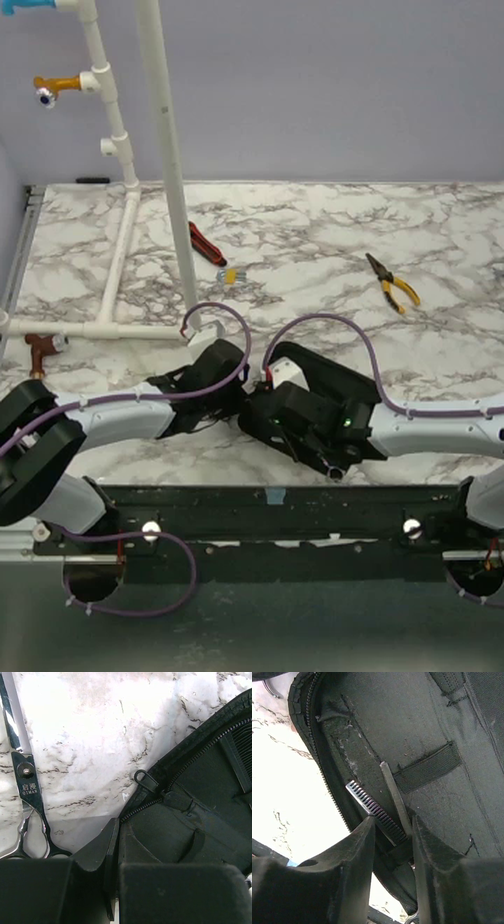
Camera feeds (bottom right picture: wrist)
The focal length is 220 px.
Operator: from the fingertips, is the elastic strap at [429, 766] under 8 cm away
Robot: yes
